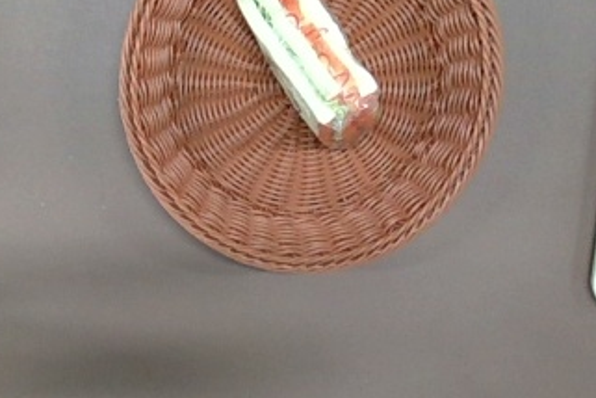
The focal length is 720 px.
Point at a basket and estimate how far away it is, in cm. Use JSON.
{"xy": [221, 140], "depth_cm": 60.8}
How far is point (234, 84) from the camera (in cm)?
59.6
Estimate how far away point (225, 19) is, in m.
0.580
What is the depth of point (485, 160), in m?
0.619
